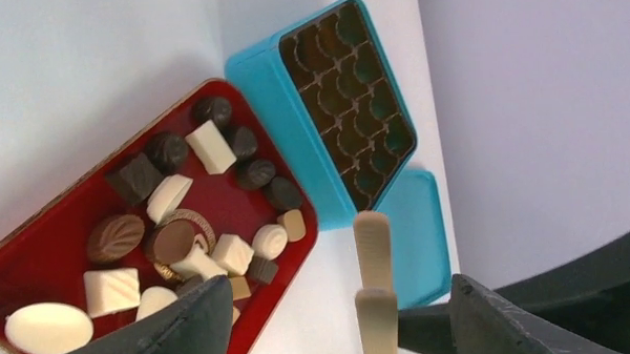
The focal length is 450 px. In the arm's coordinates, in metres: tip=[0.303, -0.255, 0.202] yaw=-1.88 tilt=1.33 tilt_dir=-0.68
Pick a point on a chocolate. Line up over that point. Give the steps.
Chocolate: pixel (114, 238)
Spot straight below the gripper: (85, 310)
Offset right in the picture: about 0.013 m
Offset up in the picture: about 0.043 m
Picture right, in the arm's axes = (cos(yaw), sin(yaw)) = (cos(-1.88), sin(-1.88)) = (-0.304, -0.953)
Picture up, in the arm's axes = (-sin(yaw), cos(yaw)) = (0.953, -0.304)
Move = offset right * picture right + offset up * picture up = 0.013 * (-0.304, -0.953) + 0.043 * (0.953, -0.304) = (0.037, -0.025) m
New position = tip + move = (0.303, -0.255) + (0.037, -0.025) = (0.340, -0.280) m
Distance to move = sqrt(0.037^2 + (-0.025)^2) = 0.045 m
Already lined up (within 0.02 m)? 0.045 >= 0.02, so no
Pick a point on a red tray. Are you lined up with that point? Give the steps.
Red tray: pixel (32, 268)
Spot straight below the gripper: (85, 310)
Offset right in the picture: about -0.023 m
Offset up in the picture: about 0.022 m
Picture right, in the arm's axes = (cos(yaw), sin(yaw)) = (cos(-1.88), sin(-1.88)) = (-0.304, -0.953)
Picture up, in the arm's axes = (-sin(yaw), cos(yaw)) = (0.953, -0.304)
Move = offset right * picture right + offset up * picture up = -0.023 * (-0.304, -0.953) + 0.022 * (0.953, -0.304) = (0.028, 0.015) m
New position = tip + move = (0.303, -0.255) + (0.028, 0.015) = (0.331, -0.240) m
Distance to move = sqrt(0.028^2 + 0.015^2) = 0.032 m
Lined up (within 0.02 m)? 0.032 >= 0.02, so no
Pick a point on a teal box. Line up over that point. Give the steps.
Teal box: pixel (313, 77)
Spot straight below the gripper: (85, 310)
Offset right in the picture: about 0.149 m
Offset up in the picture: about 0.210 m
Picture right, in the arm's axes = (cos(yaw), sin(yaw)) = (cos(-1.88), sin(-1.88)) = (-0.304, -0.953)
Picture up, in the arm's axes = (-sin(yaw), cos(yaw)) = (0.953, -0.304)
Move = offset right * picture right + offset up * picture up = 0.149 * (-0.304, -0.953) + 0.210 * (0.953, -0.304) = (0.155, -0.206) m
New position = tip + move = (0.303, -0.255) + (0.155, -0.206) = (0.458, -0.461) m
Distance to move = sqrt(0.155^2 + (-0.206)^2) = 0.258 m
Already lined up (within 0.02 m)? 0.258 >= 0.02, so no
